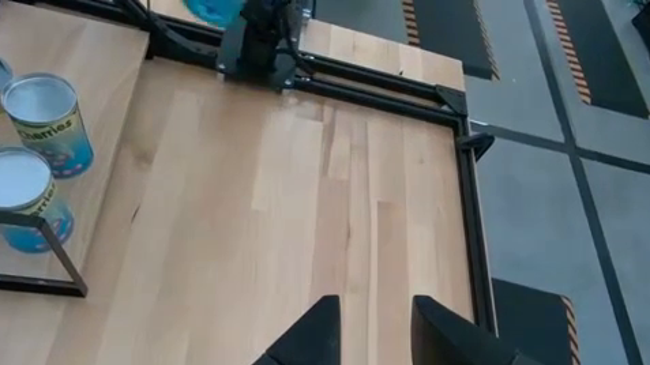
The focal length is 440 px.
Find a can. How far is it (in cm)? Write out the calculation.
Location: (41, 101)
Edge pixels: (22, 139), (78, 109)
Size in the image = √((78 - 22)² + (139 - 109)²) = 64 px
Physical size ≈ 6.4 cm
Depth = focal length · physical size / size in the image = 440 · 6.4 / 64 = 44.0 cm
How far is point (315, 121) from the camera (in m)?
0.727
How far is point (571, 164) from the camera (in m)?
2.215
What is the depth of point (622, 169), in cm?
230.8
